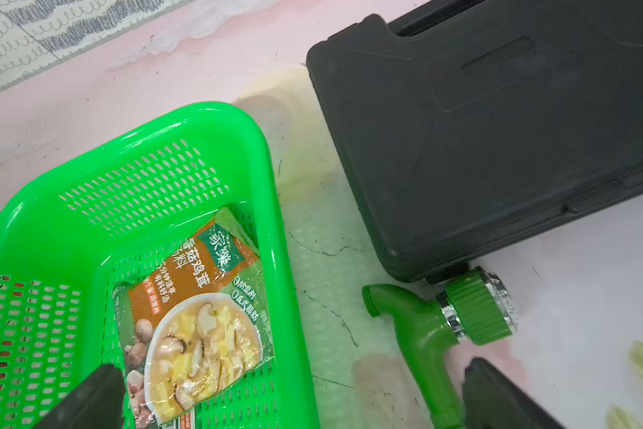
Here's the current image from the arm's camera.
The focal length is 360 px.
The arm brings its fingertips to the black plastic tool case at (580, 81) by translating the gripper 17 cm to the right, 4 cm up and 15 cm forward.
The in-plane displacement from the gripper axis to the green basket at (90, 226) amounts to 19 cm to the left and 10 cm down.
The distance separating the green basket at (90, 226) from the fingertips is 31 cm.
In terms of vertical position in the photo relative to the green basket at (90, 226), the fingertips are further down.
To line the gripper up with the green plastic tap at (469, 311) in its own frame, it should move 10 cm to the right and 7 cm down.
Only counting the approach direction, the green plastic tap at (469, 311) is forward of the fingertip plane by 9 cm.
